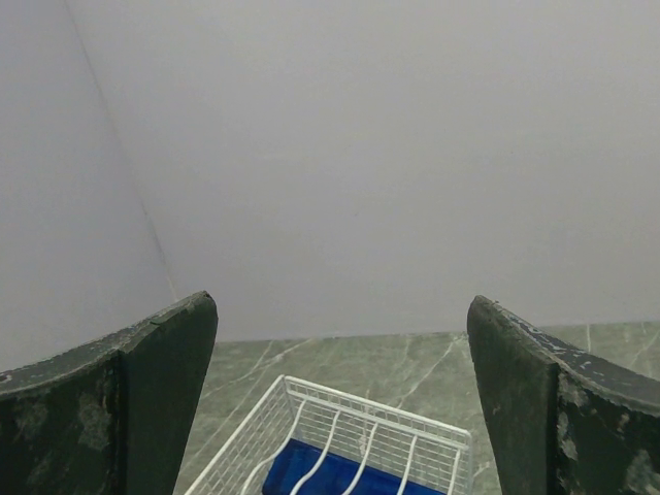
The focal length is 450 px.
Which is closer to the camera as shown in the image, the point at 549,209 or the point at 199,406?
the point at 549,209

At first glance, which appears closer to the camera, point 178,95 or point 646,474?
point 646,474

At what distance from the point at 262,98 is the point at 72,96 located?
0.226 m

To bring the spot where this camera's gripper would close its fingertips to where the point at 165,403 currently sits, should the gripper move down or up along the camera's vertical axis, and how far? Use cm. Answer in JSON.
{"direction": "down", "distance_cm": 2.0}

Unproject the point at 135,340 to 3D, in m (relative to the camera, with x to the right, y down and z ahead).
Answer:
(-0.043, 0.021, 0.101)

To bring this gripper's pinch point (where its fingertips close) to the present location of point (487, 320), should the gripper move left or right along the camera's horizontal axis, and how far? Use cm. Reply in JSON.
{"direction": "right", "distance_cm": 4.1}

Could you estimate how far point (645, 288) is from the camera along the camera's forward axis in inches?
25.23

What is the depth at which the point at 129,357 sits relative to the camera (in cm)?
9.4

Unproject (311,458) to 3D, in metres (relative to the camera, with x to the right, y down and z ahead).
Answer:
(-0.017, 0.208, 0.439)

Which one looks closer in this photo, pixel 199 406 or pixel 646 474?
pixel 646 474

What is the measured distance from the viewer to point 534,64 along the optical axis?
52.5cm

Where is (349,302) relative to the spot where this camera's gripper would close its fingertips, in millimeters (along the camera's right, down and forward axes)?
(28, 71, 569)

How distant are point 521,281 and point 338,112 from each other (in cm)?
36.9

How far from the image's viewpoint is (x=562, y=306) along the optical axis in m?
0.672

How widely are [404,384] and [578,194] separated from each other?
35.9 cm

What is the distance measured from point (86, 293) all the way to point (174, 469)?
1.624ft

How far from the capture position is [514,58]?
0.525 metres

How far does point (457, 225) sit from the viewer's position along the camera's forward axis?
0.634 meters

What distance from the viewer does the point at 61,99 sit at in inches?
21.03

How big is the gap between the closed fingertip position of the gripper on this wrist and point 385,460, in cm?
32.1

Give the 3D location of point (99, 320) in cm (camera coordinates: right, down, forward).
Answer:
(-28.2, 8.9, 56.3)

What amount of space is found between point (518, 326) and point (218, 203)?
23.76 inches

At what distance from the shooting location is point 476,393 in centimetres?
59.4

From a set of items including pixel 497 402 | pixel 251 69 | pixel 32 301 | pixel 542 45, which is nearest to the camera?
pixel 497 402

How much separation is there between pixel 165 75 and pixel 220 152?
0.116 metres

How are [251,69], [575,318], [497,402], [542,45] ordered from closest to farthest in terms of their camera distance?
[497,402] → [542,45] → [251,69] → [575,318]

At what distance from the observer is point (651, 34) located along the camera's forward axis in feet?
1.615
